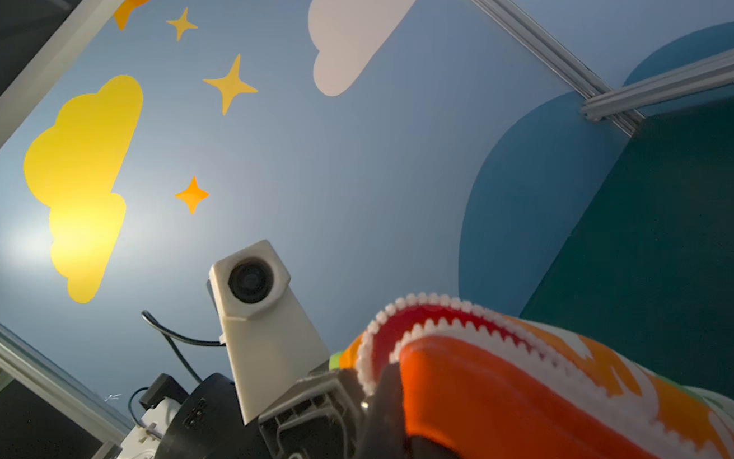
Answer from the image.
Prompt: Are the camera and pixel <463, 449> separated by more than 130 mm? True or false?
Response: False

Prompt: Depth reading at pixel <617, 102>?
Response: 658 mm.

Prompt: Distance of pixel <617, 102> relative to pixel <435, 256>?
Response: About 448 mm.

